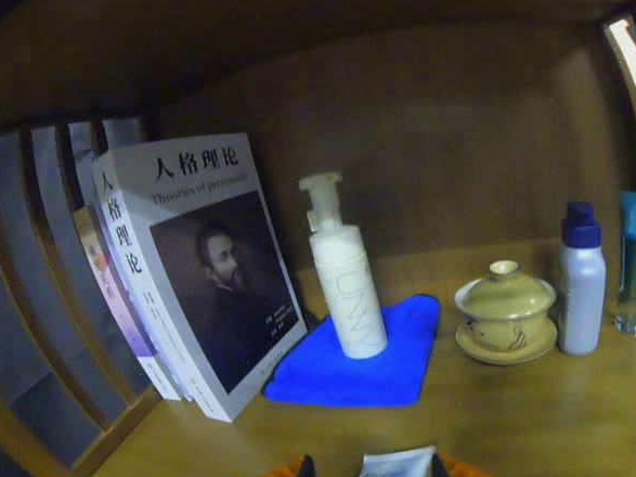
(1) Can you see whether pixel <160, 326> or pixel <366, 94> is farther from the camera? Answer in a sentence.
Solution: That would be pixel <366, 94>.
(2) Can you see whether pixel <464, 204> or pixel <189, 200> is farther from the camera? Answer in a sentence.
Solution: That would be pixel <464, 204>.
(3) Can you see whether pixel <322, 272> or pixel <578, 441> is farther from the camera? Answer in a sentence.
Solution: That would be pixel <322, 272>.
(4) I'd like the distance from the camera to pixel <274, 357>. Answer in a sentence.
Solution: It's 33.4 cm away.
(5) How far is pixel <322, 272> away from pixel <274, 357>? Tell me briefly.
Solution: ~12.0 cm
(6) Tell me the distance between pixel <189, 200> and pixel <160, 326>. Tell me briefly.
Solution: Approximately 11.7 cm.
